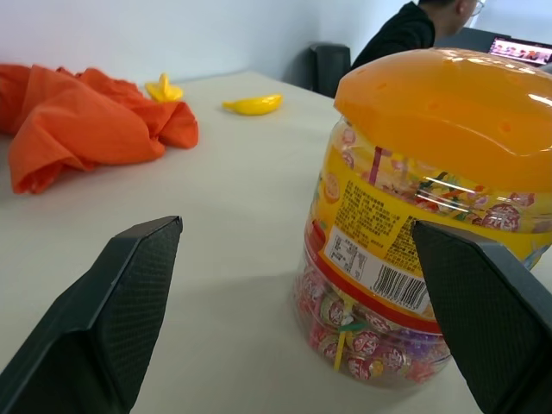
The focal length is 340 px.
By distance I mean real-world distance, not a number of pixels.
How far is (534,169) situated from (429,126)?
0.120 ft

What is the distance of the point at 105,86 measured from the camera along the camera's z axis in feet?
1.50

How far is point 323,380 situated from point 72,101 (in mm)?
385

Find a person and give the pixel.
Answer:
(406, 34)

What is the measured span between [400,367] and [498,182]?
12.4 cm

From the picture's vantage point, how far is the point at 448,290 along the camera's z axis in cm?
8.2

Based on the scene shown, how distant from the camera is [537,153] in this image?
0.11m

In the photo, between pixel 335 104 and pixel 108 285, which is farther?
pixel 335 104

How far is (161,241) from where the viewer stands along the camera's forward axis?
8.5 cm

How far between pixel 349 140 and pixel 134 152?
0.32 meters

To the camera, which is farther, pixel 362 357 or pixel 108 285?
pixel 362 357

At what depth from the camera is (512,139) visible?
113mm

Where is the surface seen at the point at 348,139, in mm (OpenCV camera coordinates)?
(33, -32, 155)

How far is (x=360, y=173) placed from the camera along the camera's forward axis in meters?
0.15

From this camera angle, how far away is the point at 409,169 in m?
0.13

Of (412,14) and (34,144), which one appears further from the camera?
(412,14)

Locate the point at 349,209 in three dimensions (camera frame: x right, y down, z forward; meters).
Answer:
(0.034, 0.000, 0.156)

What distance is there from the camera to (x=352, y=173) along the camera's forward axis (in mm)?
151
